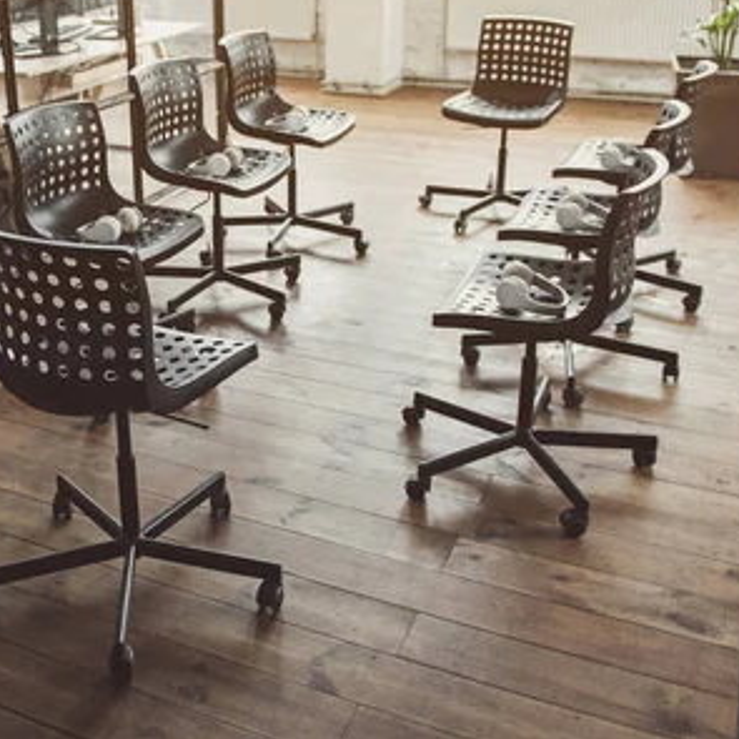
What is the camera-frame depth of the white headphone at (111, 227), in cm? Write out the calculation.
Edge pixels: (81, 241), (141, 213)
Real span across the line of sight ~ 18.0 cm
Span in pixels = sqrt((141 - 81)**2 + (241 - 213)**2) = 66 px
Focal length ~ 1050 px
Distance from the camera = focal length * real span / span in pixels = 1050 * 18.0 / 66 = 286.4 cm
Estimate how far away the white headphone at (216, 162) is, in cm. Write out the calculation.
Edge pixels: (189, 172), (243, 152)
Real span across the line of sight ~ 19.6 cm
Span in pixels = sqrt((243 - 189)**2 + (172 - 152)**2) = 58 px
Distance from the camera = focal length * real span / span in pixels = 1050 * 19.6 / 58 = 354.8 cm
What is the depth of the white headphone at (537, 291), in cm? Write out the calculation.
Edge pixels: (496, 297), (570, 297)
Real span across the line of sight ~ 17.7 cm
Span in pixels = 570 - 496 = 74 px
Distance from the camera = focal length * real span / span in pixels = 1050 * 17.7 / 74 = 251.1 cm
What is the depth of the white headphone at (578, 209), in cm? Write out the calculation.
Edge pixels: (554, 211), (608, 211)
Real span across the line of sight ~ 15.1 cm
Span in pixels = 608 - 554 = 54 px
Distance from the camera = focal length * real span / span in pixels = 1050 * 15.1 / 54 = 293.6 cm
